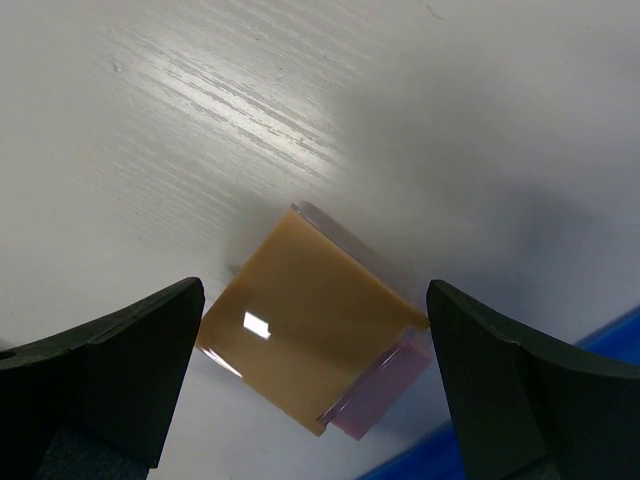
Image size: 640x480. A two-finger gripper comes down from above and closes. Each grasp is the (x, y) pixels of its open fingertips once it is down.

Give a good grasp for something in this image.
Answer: [[197, 346], [338, 200]]

